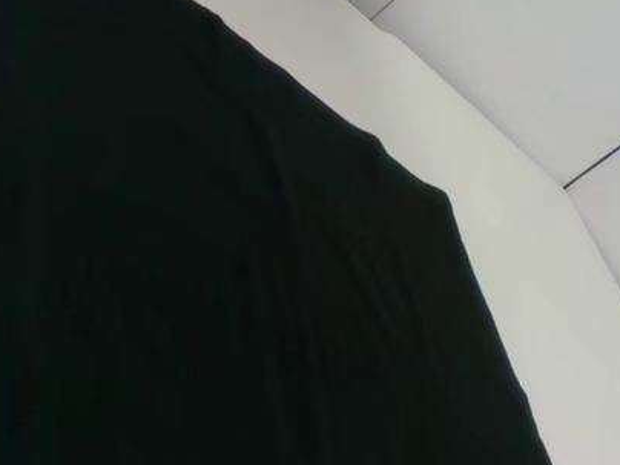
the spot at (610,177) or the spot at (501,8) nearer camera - the spot at (501,8)
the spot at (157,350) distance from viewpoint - 38.6 cm
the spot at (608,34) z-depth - 110.4 cm
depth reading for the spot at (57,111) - 43.9 cm
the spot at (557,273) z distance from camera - 96.1 cm
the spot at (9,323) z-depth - 33.3 cm
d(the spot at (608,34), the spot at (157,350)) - 87.6 cm
